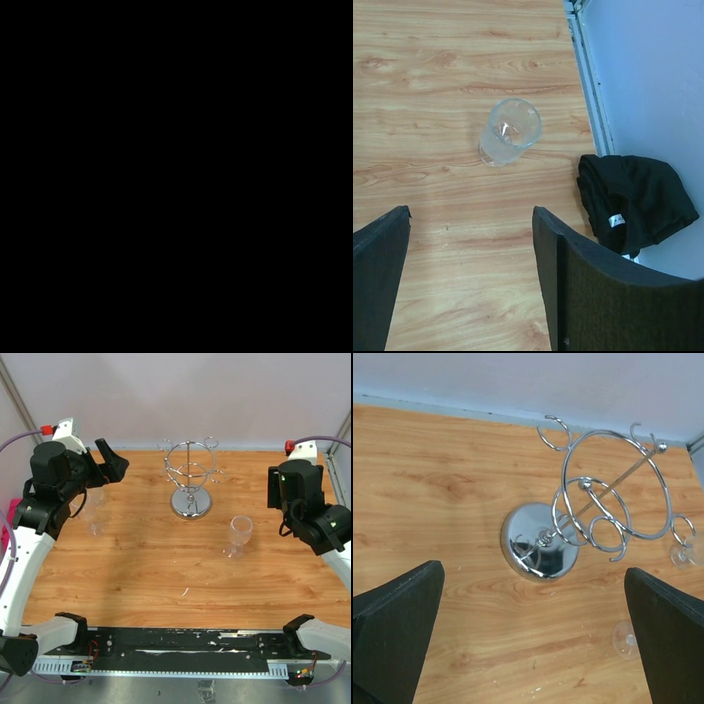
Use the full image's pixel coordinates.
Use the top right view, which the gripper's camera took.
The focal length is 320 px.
Does the black cloth at (636, 201) have a width larger than 7 centimetres? Answer: Yes
The black cloth at (636, 201) is how far from the camera? Answer: 45.7 centimetres from the camera.
